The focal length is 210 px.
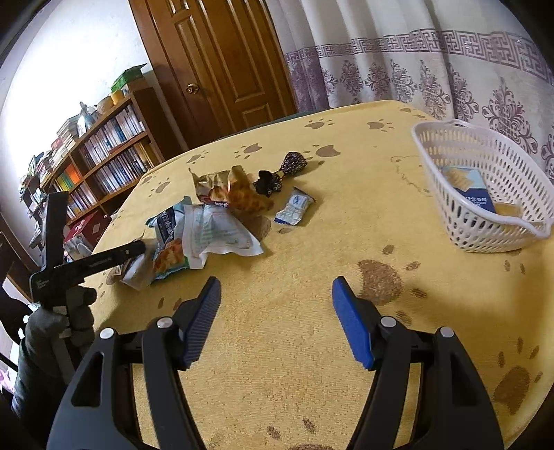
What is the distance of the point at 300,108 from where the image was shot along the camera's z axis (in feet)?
3.103

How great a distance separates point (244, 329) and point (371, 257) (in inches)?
4.87

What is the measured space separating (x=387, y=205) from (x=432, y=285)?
0.103 metres

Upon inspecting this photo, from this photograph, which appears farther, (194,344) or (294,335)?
(294,335)

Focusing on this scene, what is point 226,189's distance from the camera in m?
0.215

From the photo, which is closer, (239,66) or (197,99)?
(239,66)

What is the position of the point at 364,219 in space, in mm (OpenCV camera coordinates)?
(90, -7, 202)

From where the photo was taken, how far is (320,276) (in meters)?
0.175

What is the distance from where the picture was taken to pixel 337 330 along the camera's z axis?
137 millimetres

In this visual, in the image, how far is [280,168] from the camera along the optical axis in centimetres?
29.1

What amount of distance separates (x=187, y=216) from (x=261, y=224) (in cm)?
8.7

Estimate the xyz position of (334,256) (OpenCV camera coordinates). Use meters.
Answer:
(0.053, 0.027, 0.185)

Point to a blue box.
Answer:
(474, 194)

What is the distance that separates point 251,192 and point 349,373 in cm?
19.4

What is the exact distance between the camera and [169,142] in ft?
3.803

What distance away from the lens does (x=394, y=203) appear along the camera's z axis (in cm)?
20.4

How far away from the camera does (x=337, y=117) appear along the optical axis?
1.413ft

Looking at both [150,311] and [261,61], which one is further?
[261,61]

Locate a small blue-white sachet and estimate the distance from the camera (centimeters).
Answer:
(294, 211), 22.4 centimeters
